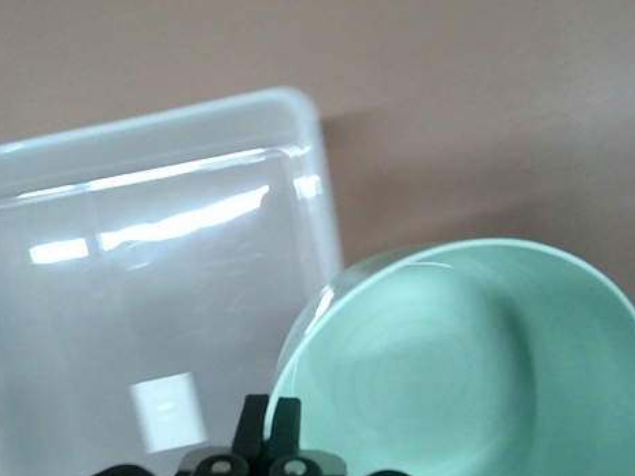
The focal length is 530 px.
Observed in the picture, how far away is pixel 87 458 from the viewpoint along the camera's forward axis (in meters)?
0.329

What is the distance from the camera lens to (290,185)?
320 mm

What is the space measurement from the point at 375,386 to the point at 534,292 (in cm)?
6.9

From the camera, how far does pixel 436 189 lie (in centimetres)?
31.8

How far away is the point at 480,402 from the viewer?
0.210 metres

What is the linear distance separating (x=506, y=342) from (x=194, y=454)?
0.431ft

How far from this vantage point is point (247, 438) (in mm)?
133

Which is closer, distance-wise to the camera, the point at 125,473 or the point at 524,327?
the point at 125,473

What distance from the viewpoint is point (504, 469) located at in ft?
0.657

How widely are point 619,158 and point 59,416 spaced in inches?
14.82

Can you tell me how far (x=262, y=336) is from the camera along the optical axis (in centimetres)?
32.4

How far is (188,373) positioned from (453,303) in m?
0.188

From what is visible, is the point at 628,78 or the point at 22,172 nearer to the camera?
the point at 22,172

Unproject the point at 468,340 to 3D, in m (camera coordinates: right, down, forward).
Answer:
(0.059, 0.040, 0.208)

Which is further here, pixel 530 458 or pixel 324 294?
pixel 530 458

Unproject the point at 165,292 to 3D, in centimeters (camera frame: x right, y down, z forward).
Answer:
(-9.4, 3.4, 32.3)

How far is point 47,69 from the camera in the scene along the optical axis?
0.316 meters
